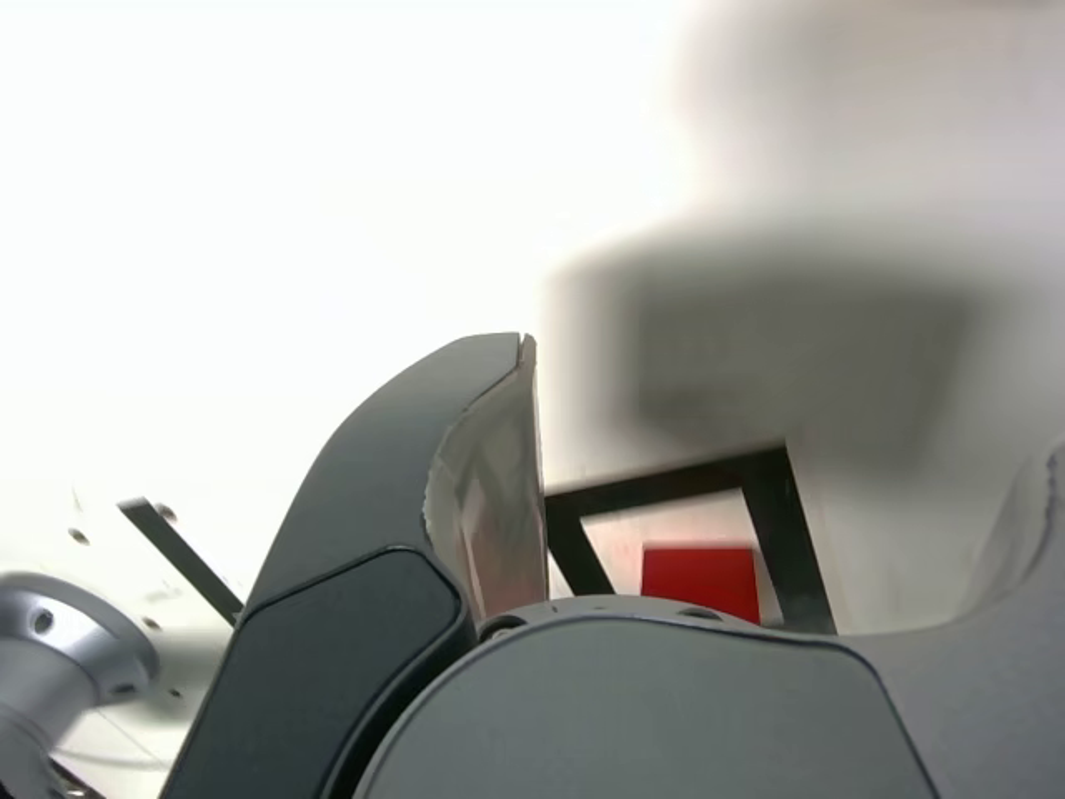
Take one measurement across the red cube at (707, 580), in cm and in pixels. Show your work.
Actual size ≈ 4.1 cm
Edges: (643, 577), (756, 583)
Size in the image = √((756 − 643)² + (583 − 577)²) = 113 px
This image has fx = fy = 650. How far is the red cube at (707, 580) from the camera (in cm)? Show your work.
Distance = focal length × actual size / size in the image = 650 × 4.1 / 113 = 23.6 cm
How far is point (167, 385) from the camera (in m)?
0.252
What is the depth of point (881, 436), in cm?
20.5
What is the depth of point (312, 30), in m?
0.169
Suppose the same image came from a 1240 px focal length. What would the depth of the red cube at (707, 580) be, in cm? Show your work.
Distance = focal length × actual size / size in the image = 1240 × 4.1 / 113 = 45.0 cm
